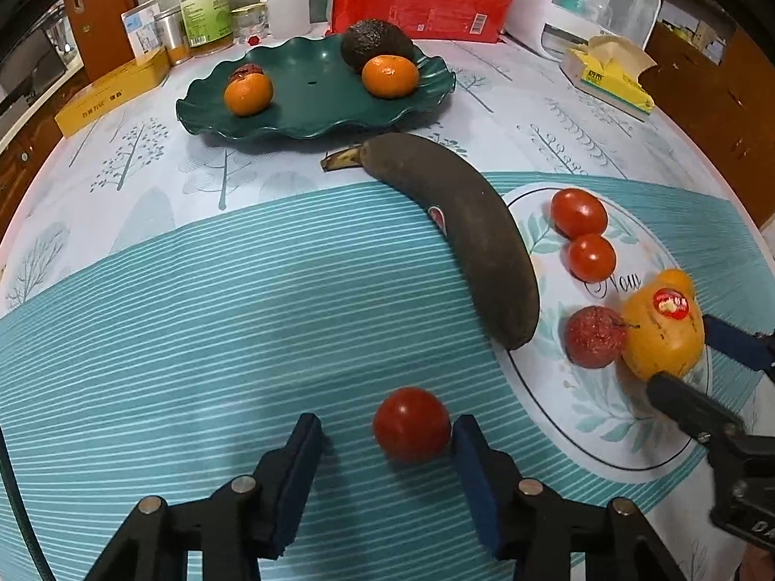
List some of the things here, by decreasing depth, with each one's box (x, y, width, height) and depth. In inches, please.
green scalloped plate: [176, 35, 279, 105], 8.6 in
red cherry tomato: [551, 188, 57, 51], 6.1 in
red cherry tomato: [568, 234, 48, 49], 5.8 in
dark brown banana: [322, 133, 218, 217], 5.2 in
red cherry tomato: [373, 388, 78, 74], 4.2 in

